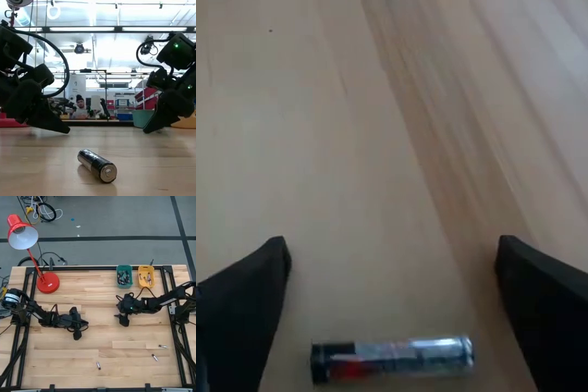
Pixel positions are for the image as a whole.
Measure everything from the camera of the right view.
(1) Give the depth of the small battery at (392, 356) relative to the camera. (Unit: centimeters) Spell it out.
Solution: eight centimetres
